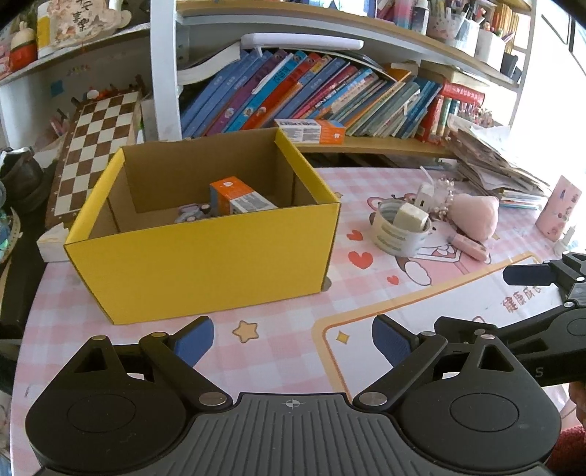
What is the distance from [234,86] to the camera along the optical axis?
0.462 m

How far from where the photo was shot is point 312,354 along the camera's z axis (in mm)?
250

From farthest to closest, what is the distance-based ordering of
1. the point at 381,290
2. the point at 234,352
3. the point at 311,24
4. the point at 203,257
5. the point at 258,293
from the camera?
1. the point at 311,24
2. the point at 381,290
3. the point at 258,293
4. the point at 234,352
5. the point at 203,257

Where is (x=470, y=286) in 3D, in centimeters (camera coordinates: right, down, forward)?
(25.3, 4.8, 33.2)

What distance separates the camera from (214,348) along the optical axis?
245mm

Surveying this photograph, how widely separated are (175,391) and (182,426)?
1.8cm

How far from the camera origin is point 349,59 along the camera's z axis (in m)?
0.479

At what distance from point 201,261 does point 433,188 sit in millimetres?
419

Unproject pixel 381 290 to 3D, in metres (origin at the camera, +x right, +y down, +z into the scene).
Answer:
(0.106, 0.046, 0.317)

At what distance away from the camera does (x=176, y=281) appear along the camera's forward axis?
227 millimetres

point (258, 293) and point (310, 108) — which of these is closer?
point (258, 293)

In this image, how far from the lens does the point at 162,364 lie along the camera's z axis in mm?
74

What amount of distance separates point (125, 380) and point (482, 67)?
2.717 ft

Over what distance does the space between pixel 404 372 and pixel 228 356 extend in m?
0.204

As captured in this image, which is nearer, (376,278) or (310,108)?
(376,278)

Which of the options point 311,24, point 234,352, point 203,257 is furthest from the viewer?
point 311,24

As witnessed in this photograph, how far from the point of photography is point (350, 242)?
0.376 meters

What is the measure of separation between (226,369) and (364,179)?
0.437 meters

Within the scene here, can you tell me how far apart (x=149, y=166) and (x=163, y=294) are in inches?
8.40

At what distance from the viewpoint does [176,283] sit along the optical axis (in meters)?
0.229

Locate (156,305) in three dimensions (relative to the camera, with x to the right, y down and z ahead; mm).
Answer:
(-134, 52, 240)

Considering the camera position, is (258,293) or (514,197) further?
(514,197)

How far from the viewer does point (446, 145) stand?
0.657 metres
